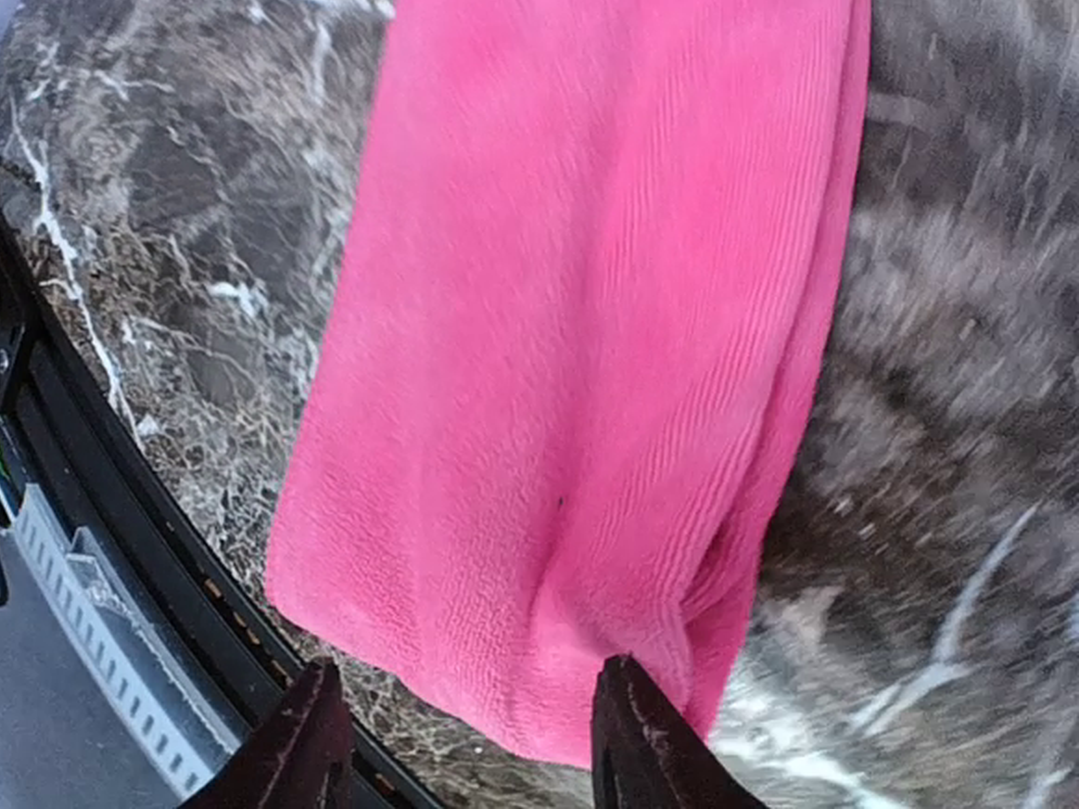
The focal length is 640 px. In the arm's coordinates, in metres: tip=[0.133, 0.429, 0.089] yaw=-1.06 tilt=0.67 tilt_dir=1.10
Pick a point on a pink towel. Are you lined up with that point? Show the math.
Pink towel: pixel (562, 399)
Spot straight below the gripper: (548, 617)
Gap right in the picture ≈ 0.002 m
Gap up in the picture ≈ 0.048 m
Picture right, in the arm's axes = (cos(yaw), sin(yaw)) = (cos(-1.06), sin(-1.06)) = (0.489, -0.872)
Picture up, in the arm's axes = (-sin(yaw), cos(yaw)) = (0.872, 0.489)
Move = gap right × picture right + gap up × picture up = 0.002 × (0.489, -0.872) + 0.048 × (0.872, 0.489) = (0.043, 0.022) m
Target = tip + move = (0.133, 0.429) + (0.043, 0.022) = (0.176, 0.451) m
Distance to move = √(0.043² + 0.022²) = 0.048 m
Lined up (within 0.02 m)? 0.048 ≥ 0.02, so no
